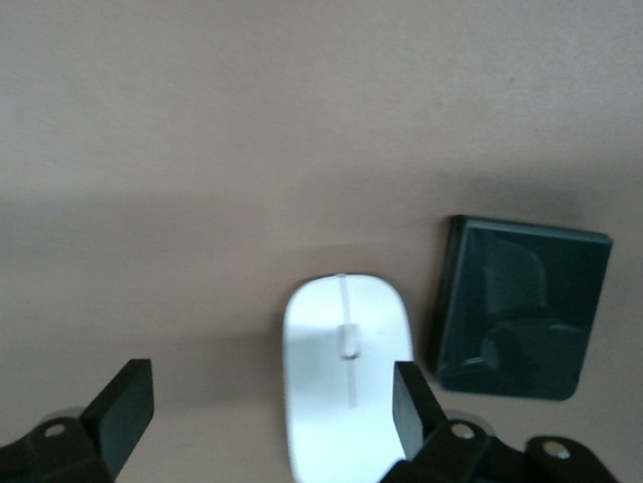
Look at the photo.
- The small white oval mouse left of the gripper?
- No
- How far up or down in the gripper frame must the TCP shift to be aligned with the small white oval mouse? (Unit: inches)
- Up by 0.4in
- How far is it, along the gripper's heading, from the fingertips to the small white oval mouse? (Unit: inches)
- 1.0in
